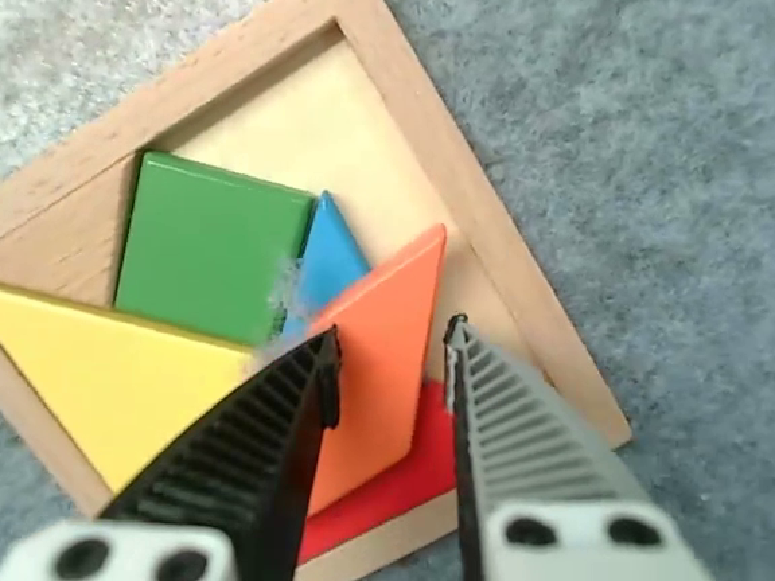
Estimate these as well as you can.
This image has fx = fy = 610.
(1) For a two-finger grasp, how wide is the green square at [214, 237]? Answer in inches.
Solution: approximately 1.3 in
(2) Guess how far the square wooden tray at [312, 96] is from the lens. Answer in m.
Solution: approximately 0.128 m
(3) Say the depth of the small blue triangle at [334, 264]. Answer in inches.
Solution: approximately 5.1 in
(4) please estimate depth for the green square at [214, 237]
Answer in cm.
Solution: approximately 12.8 cm
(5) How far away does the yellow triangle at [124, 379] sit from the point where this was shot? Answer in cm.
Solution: approximately 13.6 cm
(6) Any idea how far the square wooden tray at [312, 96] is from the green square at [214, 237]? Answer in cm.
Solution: approximately 3.6 cm
